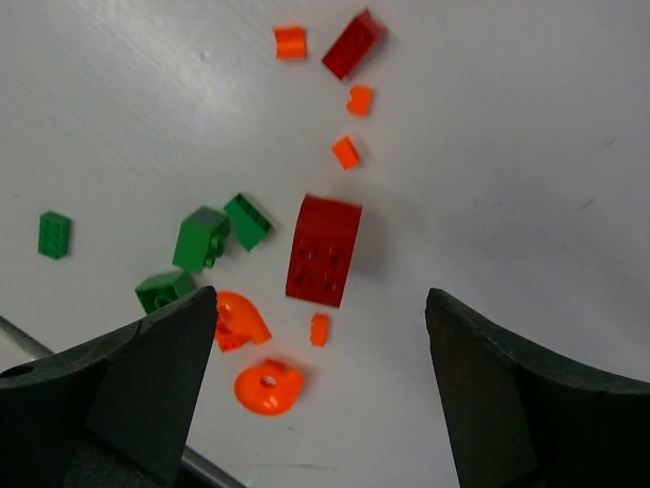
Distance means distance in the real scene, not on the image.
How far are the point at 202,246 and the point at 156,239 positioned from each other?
59 mm

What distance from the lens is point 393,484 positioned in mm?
364

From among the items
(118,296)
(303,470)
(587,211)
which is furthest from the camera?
(303,470)

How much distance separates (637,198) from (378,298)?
16.8 centimetres

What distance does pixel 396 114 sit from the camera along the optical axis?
240mm

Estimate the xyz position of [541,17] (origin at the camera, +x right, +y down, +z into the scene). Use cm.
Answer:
(11.2, -11.7, 21.1)

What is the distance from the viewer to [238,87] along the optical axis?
24.6 centimetres

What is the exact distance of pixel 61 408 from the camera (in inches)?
2.65

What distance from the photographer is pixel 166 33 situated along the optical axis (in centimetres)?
23.9

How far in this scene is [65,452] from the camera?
69mm

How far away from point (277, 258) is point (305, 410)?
13.8cm

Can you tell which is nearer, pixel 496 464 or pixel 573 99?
pixel 496 464

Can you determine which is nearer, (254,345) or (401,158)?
(401,158)

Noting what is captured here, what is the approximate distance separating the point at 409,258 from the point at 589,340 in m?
0.139

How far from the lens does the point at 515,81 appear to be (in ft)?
0.737

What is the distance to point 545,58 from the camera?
0.218 metres

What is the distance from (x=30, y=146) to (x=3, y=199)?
0.166ft

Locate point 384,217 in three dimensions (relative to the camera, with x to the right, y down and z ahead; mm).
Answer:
(38, -17, 266)

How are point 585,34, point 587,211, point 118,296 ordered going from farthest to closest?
point 118,296 > point 587,211 > point 585,34

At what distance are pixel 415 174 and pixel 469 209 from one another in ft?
0.133

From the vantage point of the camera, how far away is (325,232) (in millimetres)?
218

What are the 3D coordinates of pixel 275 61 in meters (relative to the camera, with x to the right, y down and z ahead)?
(-0.028, -0.104, 0.237)

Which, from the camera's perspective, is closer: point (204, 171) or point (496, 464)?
point (496, 464)
